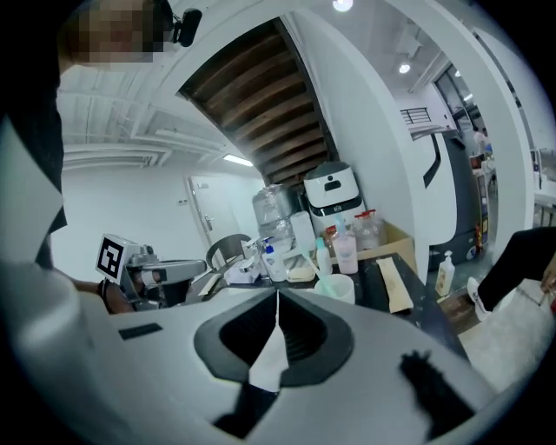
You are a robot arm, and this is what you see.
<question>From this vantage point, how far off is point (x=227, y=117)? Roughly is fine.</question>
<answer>54 inches</answer>
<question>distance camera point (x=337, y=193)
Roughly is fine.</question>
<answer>46 inches</answer>
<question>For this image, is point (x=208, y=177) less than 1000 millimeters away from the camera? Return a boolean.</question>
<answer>false</answer>
